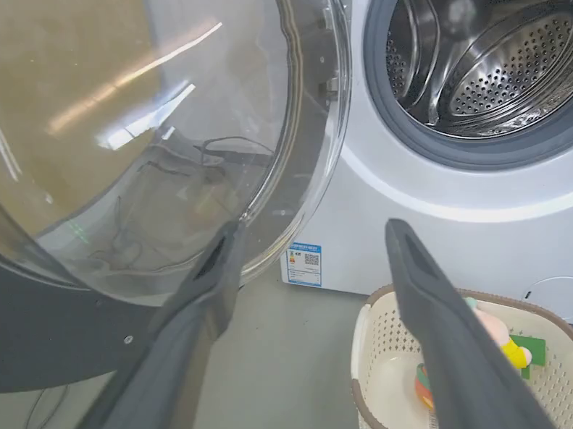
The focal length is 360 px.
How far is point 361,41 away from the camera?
0.439 meters

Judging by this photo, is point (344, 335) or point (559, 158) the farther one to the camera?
point (344, 335)

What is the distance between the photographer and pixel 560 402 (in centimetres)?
42.3

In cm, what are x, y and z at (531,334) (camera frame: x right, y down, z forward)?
(35.2, 17.5, 47.6)

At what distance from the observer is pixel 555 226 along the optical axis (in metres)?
0.481

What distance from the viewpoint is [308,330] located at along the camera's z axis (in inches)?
26.10

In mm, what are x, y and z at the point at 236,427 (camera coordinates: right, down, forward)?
(-76, 320, 539)

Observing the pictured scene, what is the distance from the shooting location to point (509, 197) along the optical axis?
1.617ft

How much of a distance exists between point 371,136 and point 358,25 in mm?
148

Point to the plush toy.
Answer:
(500,328)

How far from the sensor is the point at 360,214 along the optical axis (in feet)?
1.862

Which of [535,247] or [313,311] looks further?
[313,311]

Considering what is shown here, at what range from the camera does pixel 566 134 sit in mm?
423

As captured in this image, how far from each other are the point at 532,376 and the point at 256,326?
461 millimetres

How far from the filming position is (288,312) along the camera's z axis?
70.1 cm

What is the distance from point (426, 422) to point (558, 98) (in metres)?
0.492

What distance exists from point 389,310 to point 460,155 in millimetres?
255
